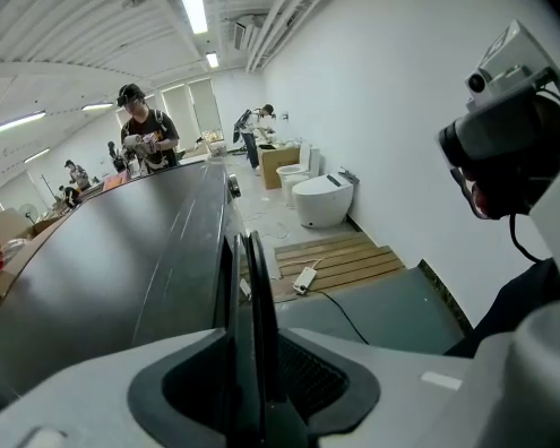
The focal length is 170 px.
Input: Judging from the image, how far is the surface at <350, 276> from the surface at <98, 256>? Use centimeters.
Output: 149
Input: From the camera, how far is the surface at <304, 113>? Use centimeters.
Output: 276
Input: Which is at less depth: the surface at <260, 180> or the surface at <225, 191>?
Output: surface at <225, 191>
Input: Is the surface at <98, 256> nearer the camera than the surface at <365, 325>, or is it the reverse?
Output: surface at <98, 256>
